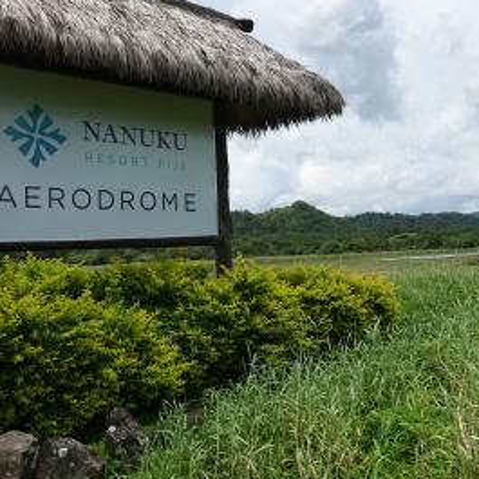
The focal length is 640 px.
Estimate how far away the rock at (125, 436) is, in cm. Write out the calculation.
Opposite edges: (124, 408), (124, 465)
Real span ≈ 36.9 cm
Apparent span = 465 − 408 = 57 px
Distance = focal length × real span ÷ apparent span = 640 × 36.9 ÷ 57 = 414.3 cm
